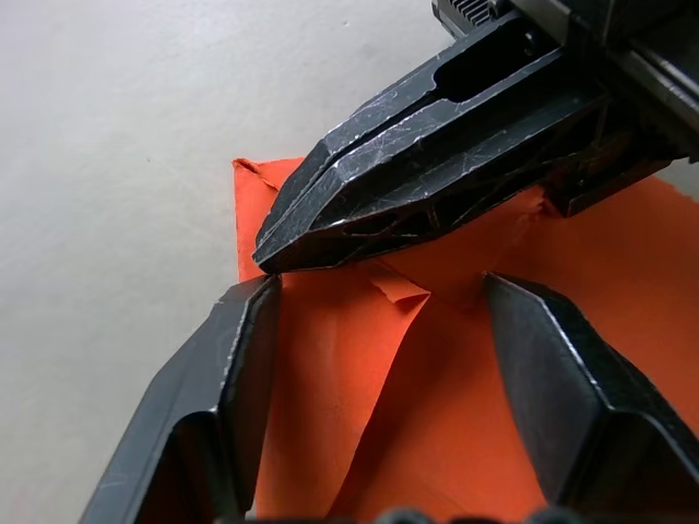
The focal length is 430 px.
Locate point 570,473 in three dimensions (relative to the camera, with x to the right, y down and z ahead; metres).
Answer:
(0.034, 0.032, 0.064)

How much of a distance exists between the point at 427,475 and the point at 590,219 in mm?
74

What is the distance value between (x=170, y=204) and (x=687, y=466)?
0.122 m

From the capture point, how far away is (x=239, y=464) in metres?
0.064

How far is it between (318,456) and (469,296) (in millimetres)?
45

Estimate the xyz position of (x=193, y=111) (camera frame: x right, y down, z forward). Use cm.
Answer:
(-4.8, -4.7, 13.4)

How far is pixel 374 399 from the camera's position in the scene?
0.084m

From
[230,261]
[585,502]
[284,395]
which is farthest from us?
[230,261]

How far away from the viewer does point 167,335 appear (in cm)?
10.6

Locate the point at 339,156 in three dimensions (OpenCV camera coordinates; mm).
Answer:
(-2, -19, 78)

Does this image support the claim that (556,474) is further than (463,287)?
No

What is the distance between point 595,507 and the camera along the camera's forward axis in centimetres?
6.4

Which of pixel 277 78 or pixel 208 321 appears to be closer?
pixel 208 321

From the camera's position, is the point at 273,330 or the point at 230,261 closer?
the point at 273,330

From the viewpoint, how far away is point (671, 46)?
0.198 ft

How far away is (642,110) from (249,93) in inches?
4.28

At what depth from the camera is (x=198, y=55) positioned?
0.144m

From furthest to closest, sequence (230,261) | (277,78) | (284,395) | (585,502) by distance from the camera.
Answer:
(277,78) > (230,261) > (284,395) > (585,502)

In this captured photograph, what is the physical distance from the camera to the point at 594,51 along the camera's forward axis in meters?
0.066

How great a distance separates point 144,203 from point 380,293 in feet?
0.246

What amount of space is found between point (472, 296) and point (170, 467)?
0.215ft

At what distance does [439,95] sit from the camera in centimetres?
7.8

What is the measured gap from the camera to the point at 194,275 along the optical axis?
11.2 cm
